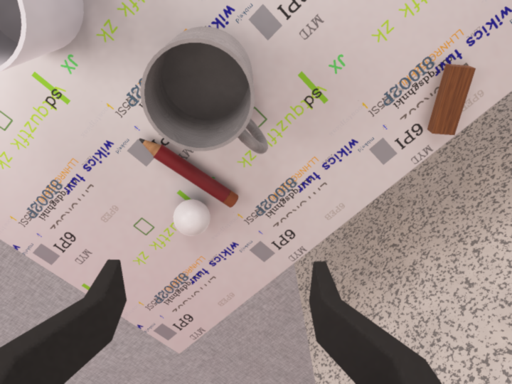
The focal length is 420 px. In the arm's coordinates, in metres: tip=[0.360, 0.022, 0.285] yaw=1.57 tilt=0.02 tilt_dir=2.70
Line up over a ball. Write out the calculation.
Ball: at (191, 217)
Where the gripper would land: (232, 98)
Gap right in the picture ≈ -0.043 m
Gap up in the picture ≈ -0.118 m
Picture right, in the arm's axes = (cos(yaw), sin(yaw)) = (cos(1.57), sin(1.57)) = (0.001, 1.000)
Picture up, in the arm's axes = (-sin(yaw), cos(yaw)) = (-1.000, 0.001)
Move = gap right × picture right + gap up × picture up = -0.043 × (0.001, 1.000) + (-0.118) × (-1.000, 0.001) = (0.118, -0.043) m
New position = tip + move = (0.360, 0.022) + (0.118, -0.043) = (0.478, -0.021) m
Length of the move = √(0.118² + (-0.043)²) = 0.126 m
Already lined up (within 0.02 m)? 0.126 ≥ 0.02, so no
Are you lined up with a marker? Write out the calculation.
Marker: at (190, 173)
Where the gripper would land: (232, 98)
Gap right in the picture ≈ -0.044 m
Gap up in the picture ≈ -0.077 m
Picture right, in the arm's axes = (cos(yaw), sin(yaw)) = (cos(1.57), sin(1.57)) = (0.001, 1.000)
Picture up, in the arm's axes = (-sin(yaw), cos(yaw)) = (-1.000, 0.001)
Move = gap right × picture right + gap up × picture up = -0.044 × (0.001, 1.000) + (-0.077) × (-1.000, 0.001) = (0.077, -0.044) m
New position = tip + move = (0.360, 0.022) + (0.077, -0.044) = (0.437, -0.022) m
Length of the move = √(0.077² + (-0.044)²) = 0.089 m
Lined up (within 0.02 m)? 0.089 ≥ 0.02, so no
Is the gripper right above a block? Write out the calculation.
Block: at (451, 99)
Where the gripper would land: (232, 98)
Gap right in the picture ≈ 0.215 m
Gap up in the picture ≈ 0.004 m
Picture right, in the arm's axes = (cos(yaw), sin(yaw)) = (cos(1.57), sin(1.57)) = (0.001, 1.000)
Picture up, in the arm's axes = (-sin(yaw), cos(yaw)) = (-1.000, 0.001)
Move = gap right × picture right + gap up × picture up = 0.215 × (0.001, 1.000) + 0.004 × (-1.000, 0.001) = (-0.004, 0.215) m
New position = tip + move = (0.360, 0.022) + (-0.004, 0.215) = (0.356, 0.237) m
Length of the move = √((-0.004)² + 0.215²) = 0.215 m
Lined up (within 0.02 m)? 0.215 ≥ 0.02, so no
